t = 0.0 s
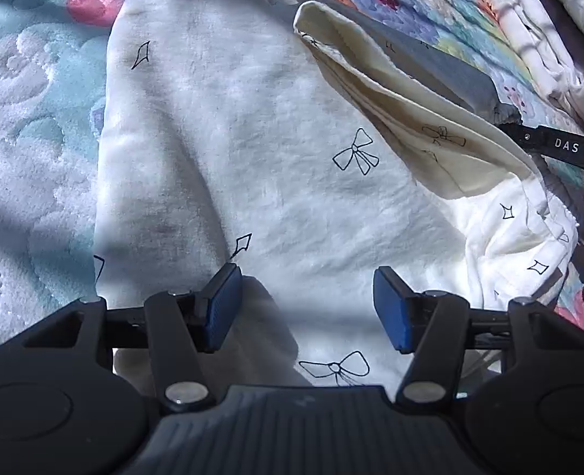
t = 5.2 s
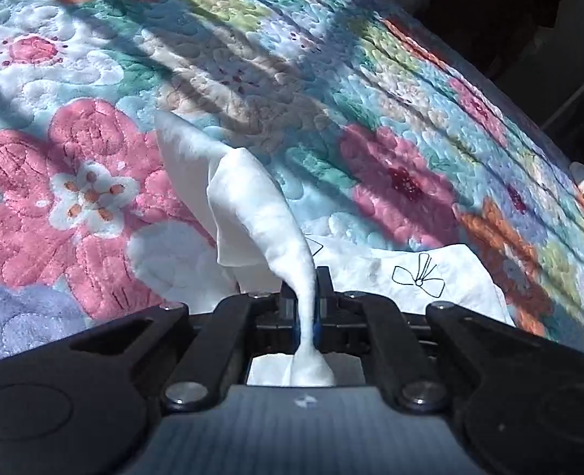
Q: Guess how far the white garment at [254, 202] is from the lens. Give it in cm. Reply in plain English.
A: The white garment at [254, 202] has a depth from the camera of 14.4cm.
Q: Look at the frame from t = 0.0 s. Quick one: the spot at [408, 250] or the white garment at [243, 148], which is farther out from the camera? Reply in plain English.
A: Measured from the camera, the farther of the white garment at [243, 148] and the spot at [408, 250] is the spot at [408, 250].
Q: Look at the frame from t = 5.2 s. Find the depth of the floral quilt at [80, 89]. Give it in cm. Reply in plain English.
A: Measured from the camera, the floral quilt at [80, 89] is 24.9cm away.
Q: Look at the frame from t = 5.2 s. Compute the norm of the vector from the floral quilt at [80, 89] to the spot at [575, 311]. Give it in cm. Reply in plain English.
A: The distance of the floral quilt at [80, 89] from the spot at [575, 311] is about 62.4cm.
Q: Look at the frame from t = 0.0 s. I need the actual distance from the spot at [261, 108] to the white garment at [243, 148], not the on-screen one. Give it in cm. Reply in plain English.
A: distance from the spot at [261, 108] to the white garment at [243, 148] is roughly 1.9cm
